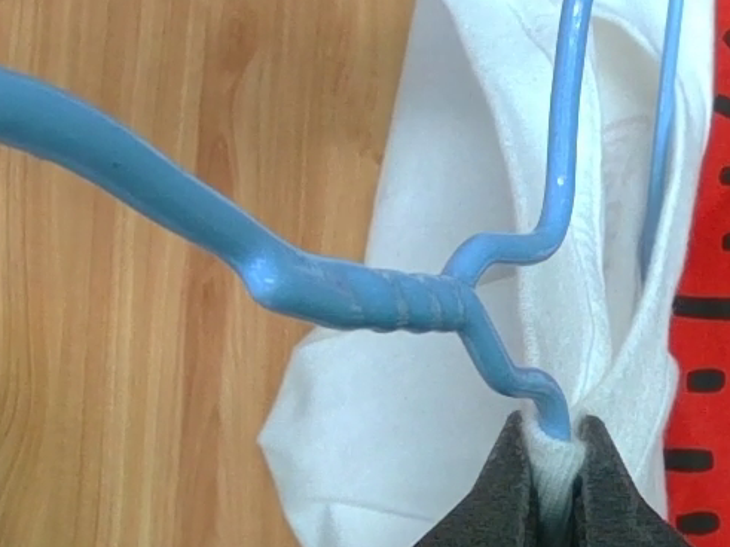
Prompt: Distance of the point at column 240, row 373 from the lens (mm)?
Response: 334 millimeters

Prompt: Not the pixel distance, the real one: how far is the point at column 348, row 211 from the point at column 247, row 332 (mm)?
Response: 52 millimeters

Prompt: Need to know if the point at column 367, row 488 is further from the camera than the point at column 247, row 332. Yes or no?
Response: no

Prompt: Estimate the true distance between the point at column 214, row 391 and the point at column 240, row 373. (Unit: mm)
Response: 10 millimeters

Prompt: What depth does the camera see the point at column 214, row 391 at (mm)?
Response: 336 millimeters

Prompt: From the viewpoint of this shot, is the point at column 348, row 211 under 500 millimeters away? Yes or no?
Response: yes

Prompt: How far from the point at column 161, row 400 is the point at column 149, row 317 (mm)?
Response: 28 millimeters

